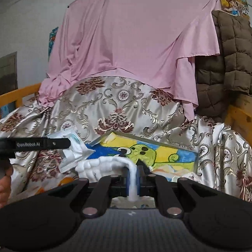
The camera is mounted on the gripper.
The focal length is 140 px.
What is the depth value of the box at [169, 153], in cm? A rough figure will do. 46 centimeters
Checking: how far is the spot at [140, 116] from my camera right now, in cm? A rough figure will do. 59 centimeters
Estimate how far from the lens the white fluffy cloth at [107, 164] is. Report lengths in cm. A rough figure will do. 15 centimeters
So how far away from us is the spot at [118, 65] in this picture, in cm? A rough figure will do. 90 centimeters
